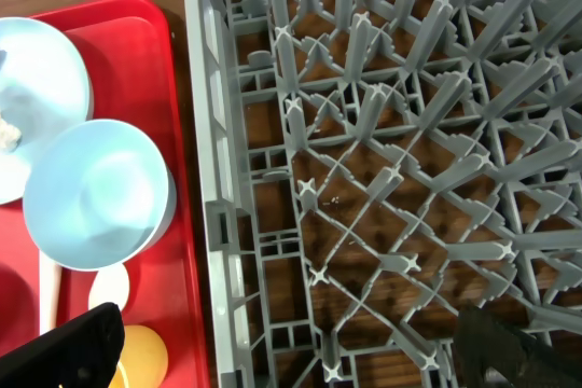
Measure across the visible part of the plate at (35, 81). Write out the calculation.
True size ≈ 17.3 cm
Edge pixels: (7, 201), (36, 21)
Size in pixels = √((36 - 7)² + (201 - 21)²) = 182 px
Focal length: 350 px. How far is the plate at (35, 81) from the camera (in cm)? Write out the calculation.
Distance = focal length × true size / size in pixels = 350 × 17.3 / 182 = 33.3 cm
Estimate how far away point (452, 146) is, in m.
0.284
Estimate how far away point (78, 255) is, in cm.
27.8
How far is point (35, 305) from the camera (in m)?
0.304
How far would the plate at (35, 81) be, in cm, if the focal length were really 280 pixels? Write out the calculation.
Distance = focal length × true size / size in pixels = 280 × 17.3 / 182 = 26.6 cm
